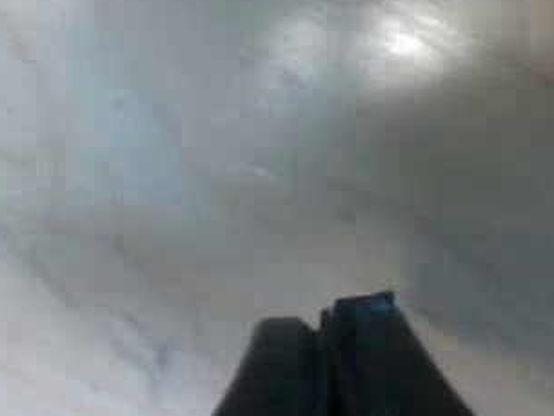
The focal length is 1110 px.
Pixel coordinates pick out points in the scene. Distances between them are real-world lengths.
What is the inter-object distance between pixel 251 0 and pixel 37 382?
0.072 meters

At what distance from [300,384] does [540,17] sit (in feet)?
0.186

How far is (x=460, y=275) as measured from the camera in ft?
0.474

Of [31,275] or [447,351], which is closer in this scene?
[447,351]

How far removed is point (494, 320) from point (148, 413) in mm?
57

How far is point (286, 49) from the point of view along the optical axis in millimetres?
143

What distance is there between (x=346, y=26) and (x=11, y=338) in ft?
0.248

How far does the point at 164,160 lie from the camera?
0.156m

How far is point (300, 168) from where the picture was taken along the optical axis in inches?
5.82

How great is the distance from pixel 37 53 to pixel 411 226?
0.191ft

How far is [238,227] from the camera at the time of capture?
15.5cm

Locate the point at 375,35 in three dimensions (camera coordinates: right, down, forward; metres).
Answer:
(0.012, -0.022, 0.138)

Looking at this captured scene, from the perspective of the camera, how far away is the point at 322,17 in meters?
0.140

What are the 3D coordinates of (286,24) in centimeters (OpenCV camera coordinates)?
(0.1, -2.4, 14.2)

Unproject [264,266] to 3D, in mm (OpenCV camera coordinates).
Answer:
(-2, 8, 155)

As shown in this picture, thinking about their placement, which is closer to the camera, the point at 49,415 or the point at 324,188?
the point at 324,188

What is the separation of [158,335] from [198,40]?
0.149ft

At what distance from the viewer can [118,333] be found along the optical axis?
0.551ft

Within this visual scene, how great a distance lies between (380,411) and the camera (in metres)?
0.091

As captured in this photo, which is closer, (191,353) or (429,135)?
(429,135)

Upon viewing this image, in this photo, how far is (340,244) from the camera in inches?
5.88
